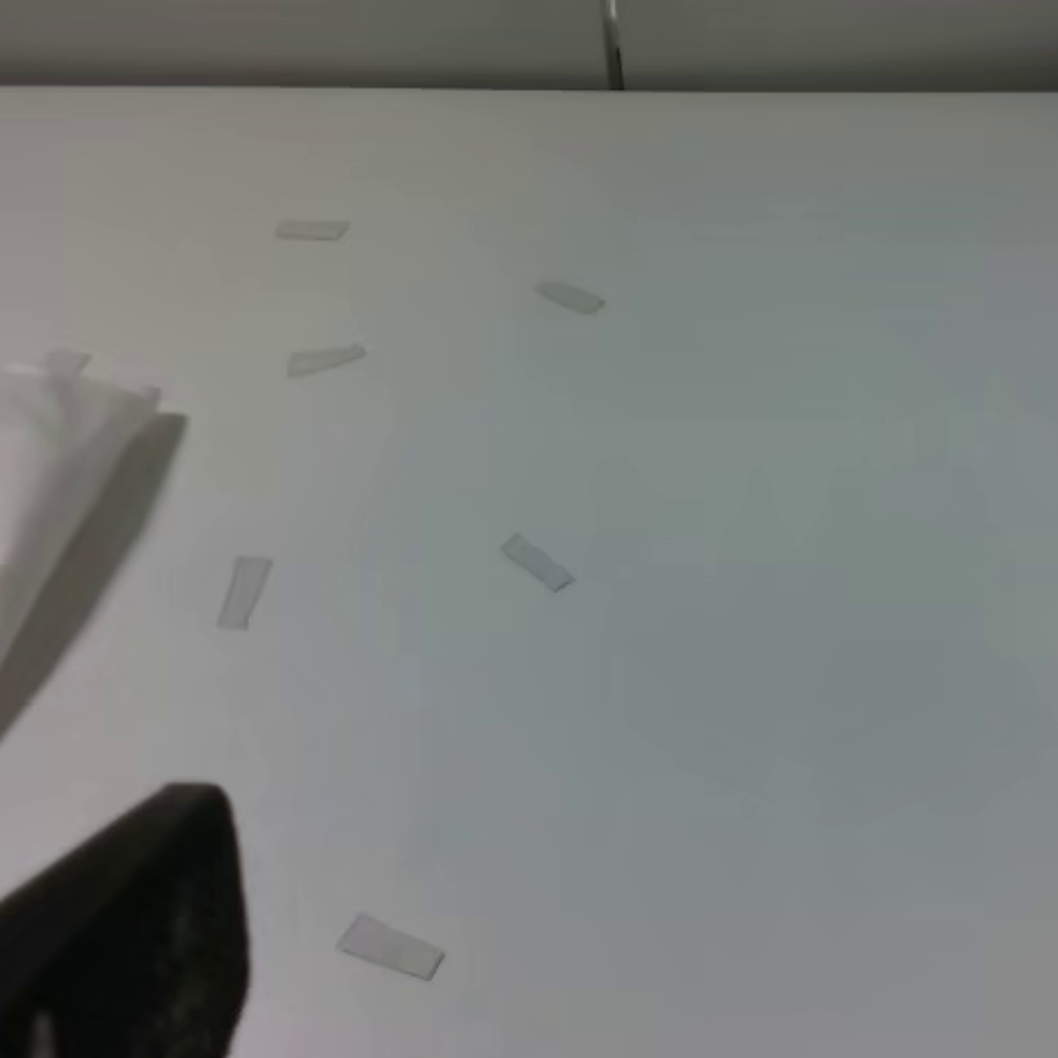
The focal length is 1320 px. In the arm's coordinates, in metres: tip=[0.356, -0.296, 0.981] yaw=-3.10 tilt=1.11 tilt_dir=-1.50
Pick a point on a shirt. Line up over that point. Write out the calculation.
Shirt: at (45, 474)
Where the gripper would land: below the picture
Offset right in the picture ≈ -0.252 m
Offset up in the picture ≈ 0.280 m
Picture right, in the arm's axes = (cos(yaw), sin(yaw)) = (cos(-3.10), sin(-3.10)) = (-0.999, -0.042)
Picture up, in the arm's axes = (-sin(yaw), cos(yaw)) = (0.042, -0.999)
Move = offset right × picture right + offset up × picture up = -0.252 × (-0.999, -0.042) + 0.280 × (0.042, -0.999) = (0.264, -0.269) m
Target = tip + move = (0.356, -0.296) + (0.264, -0.269) = (0.620, -0.565) m
Length of the move = √(0.264² + (-0.269)²) = 0.377 m
Lined up before moving (within 0.02 m)? 0.377 ≥ 0.02, so no
